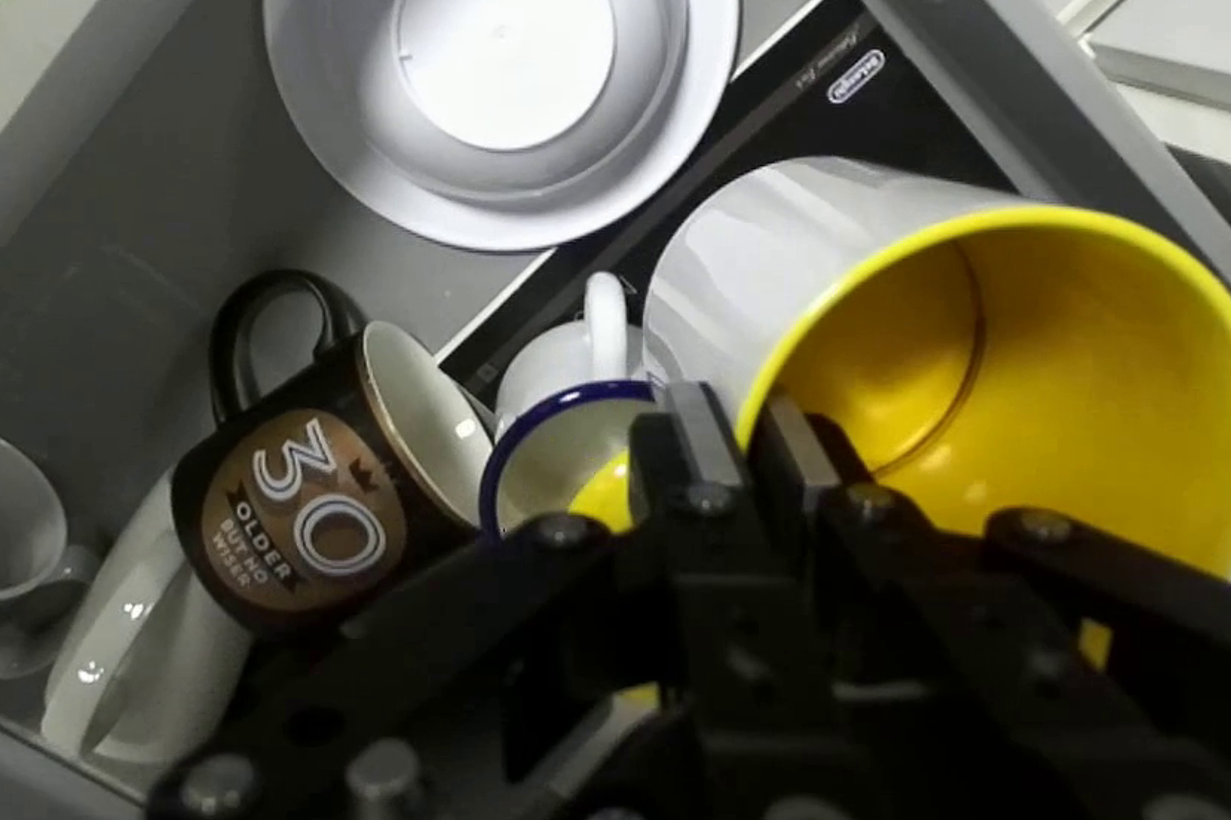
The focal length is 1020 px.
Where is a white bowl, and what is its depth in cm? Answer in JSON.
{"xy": [504, 45], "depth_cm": 32.0}
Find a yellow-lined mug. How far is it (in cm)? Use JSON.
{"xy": [1011, 339], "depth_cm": 21.4}
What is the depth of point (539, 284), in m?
0.40
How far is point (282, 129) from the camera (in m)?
0.37
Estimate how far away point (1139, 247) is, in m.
0.15
